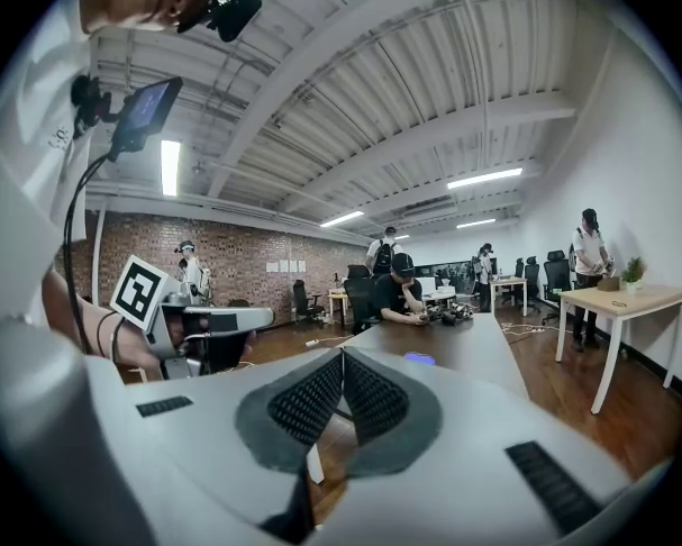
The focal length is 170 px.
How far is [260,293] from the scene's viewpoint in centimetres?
361.7

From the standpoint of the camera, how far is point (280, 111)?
1.40m

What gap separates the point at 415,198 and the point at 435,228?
2099 mm

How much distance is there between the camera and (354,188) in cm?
336.5

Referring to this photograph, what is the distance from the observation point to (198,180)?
7.445 ft

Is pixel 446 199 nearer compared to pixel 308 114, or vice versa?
pixel 308 114

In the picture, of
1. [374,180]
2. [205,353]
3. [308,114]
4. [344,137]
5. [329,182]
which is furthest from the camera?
[374,180]

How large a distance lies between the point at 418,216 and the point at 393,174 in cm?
177.1

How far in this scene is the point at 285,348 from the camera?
8.990 ft

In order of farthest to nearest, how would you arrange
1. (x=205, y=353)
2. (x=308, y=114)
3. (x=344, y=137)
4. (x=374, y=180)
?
(x=374, y=180)
(x=344, y=137)
(x=308, y=114)
(x=205, y=353)

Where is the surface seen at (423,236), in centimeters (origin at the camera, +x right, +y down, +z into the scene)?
(277.5, -122.0, 531.1)

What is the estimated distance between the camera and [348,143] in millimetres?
2060

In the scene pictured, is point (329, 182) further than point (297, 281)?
No

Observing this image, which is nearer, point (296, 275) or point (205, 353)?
point (205, 353)

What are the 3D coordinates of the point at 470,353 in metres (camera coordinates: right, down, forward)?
(0.547, 0.347, 0.583)

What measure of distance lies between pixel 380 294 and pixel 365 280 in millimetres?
626

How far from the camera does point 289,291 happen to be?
4.22 metres

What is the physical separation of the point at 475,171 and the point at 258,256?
4.93m

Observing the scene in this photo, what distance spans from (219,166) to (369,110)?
1.99 m

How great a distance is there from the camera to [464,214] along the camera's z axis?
13.120 ft

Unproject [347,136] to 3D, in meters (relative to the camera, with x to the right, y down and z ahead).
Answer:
(0.093, -1.874, 1.929)

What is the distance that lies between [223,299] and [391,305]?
10.573ft

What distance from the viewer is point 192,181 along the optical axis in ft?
7.41
